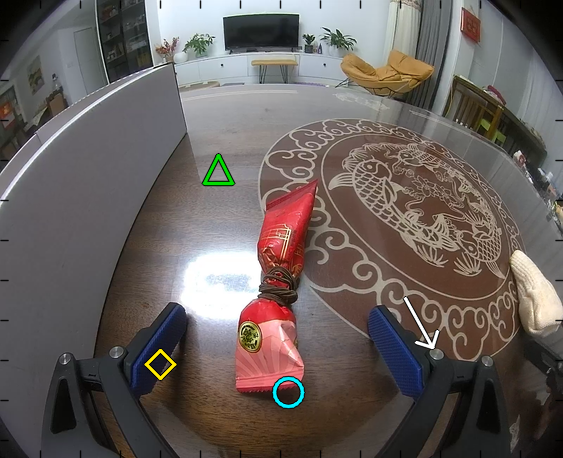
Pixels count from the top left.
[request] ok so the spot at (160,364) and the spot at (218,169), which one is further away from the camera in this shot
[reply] The spot at (218,169)
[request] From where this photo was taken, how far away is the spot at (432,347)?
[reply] ~11.2cm
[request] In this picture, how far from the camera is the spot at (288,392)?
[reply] ~10.3cm
